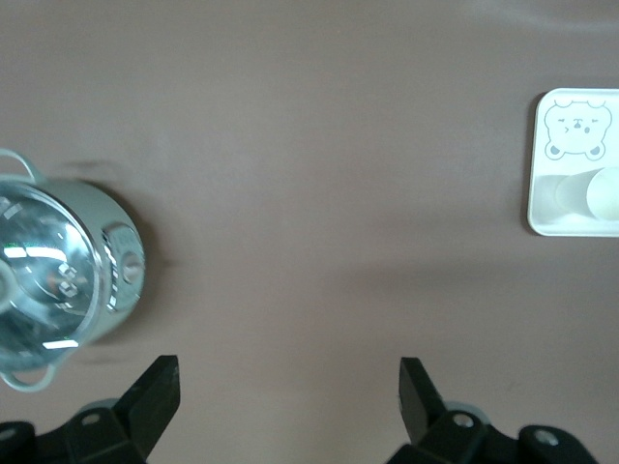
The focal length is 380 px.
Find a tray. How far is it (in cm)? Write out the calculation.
Position in the image: (570, 209)
Edges: (573, 88), (573, 236)
Span in pixels = 236 - 88 = 148 px
True span ≈ 22.5 cm
Distance = focal length · true span / span in pixels = 380 · 22.5 / 148 = 57.8 cm
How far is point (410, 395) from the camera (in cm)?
13.3
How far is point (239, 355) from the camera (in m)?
0.610
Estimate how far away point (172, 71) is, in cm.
56.0
